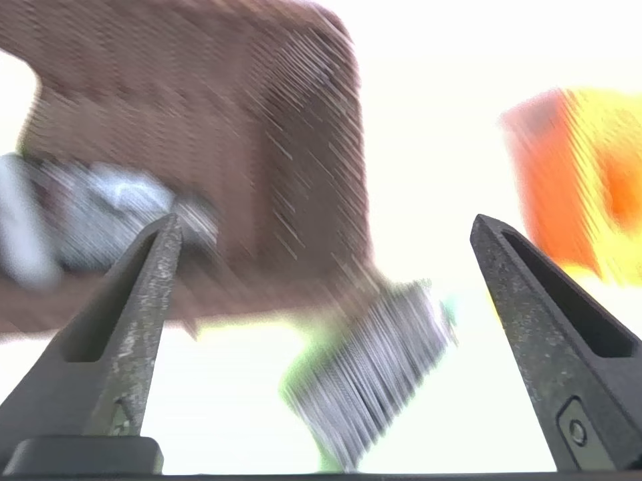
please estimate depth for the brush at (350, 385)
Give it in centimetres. 29.9 cm.
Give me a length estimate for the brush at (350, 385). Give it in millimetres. 136 mm.
